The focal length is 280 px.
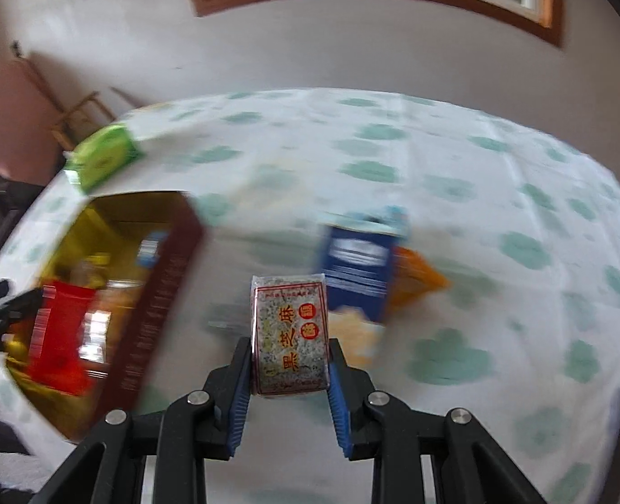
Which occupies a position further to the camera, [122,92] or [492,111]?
[122,92]

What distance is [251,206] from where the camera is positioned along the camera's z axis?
281mm

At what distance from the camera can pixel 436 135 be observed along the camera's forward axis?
350 mm

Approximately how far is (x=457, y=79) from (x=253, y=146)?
99.5 centimetres

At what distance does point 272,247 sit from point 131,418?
195 mm

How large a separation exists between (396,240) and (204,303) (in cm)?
15.8

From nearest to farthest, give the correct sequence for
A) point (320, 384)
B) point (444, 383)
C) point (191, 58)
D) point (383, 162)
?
point (320, 384)
point (444, 383)
point (383, 162)
point (191, 58)

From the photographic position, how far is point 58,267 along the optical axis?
0.725 ft

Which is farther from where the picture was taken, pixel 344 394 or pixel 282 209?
pixel 282 209

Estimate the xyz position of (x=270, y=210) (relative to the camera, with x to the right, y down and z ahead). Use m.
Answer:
(-0.039, -0.042, 0.275)

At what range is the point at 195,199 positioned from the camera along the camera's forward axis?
30.0 centimetres

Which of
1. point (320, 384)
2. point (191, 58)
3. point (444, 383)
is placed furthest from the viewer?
point (191, 58)

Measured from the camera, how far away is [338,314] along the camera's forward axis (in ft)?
0.560

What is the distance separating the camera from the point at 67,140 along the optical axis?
3.345 feet

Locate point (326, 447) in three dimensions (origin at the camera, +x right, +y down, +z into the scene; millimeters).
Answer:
(13, 123, 145)

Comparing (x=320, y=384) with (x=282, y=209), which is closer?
(x=320, y=384)

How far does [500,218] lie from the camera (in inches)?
9.79

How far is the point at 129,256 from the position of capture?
0.257m

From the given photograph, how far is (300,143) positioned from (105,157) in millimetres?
321

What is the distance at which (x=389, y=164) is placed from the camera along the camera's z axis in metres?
0.308

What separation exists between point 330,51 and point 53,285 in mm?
1165

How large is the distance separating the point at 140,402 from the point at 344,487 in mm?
162

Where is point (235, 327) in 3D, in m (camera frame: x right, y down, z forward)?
(-0.057, 0.057, 0.202)
